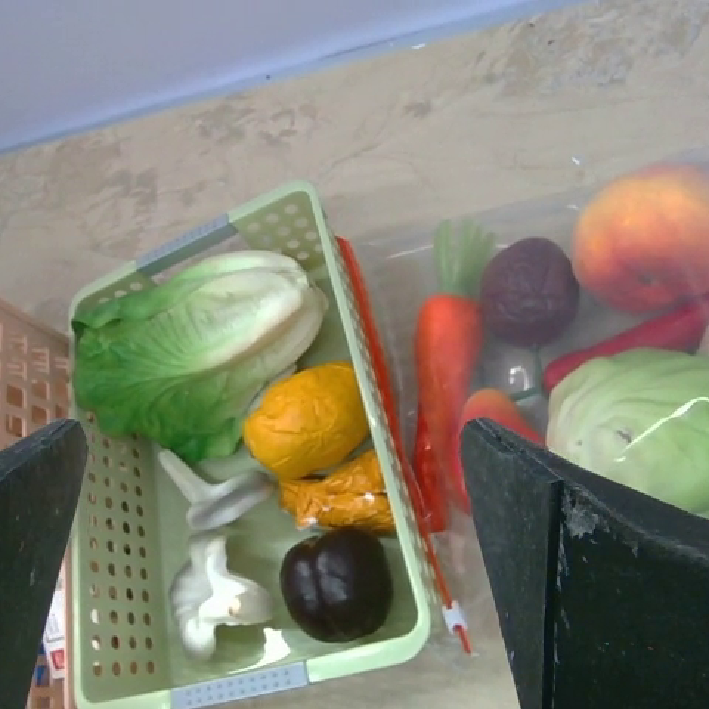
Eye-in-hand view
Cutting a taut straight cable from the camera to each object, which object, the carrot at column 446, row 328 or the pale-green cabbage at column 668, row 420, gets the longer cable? the carrot
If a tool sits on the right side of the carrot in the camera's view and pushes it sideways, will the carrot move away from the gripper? no
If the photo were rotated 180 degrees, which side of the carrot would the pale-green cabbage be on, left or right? left
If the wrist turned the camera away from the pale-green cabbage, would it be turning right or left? left
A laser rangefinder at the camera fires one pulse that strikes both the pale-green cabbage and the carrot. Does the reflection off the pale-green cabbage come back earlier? yes
